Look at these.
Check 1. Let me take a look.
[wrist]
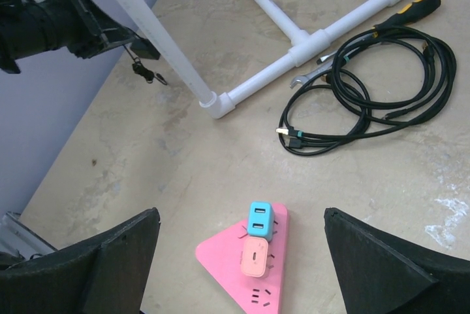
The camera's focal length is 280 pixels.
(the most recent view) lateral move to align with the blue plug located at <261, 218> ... right by 0.02 m
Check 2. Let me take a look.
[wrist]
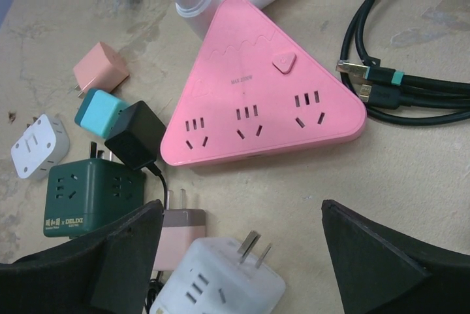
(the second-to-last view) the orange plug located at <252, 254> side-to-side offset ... right by 0.01 m
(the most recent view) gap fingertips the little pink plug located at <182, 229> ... 0.08 m
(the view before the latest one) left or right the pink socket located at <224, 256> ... left
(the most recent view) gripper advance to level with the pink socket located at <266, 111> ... 0.07 m
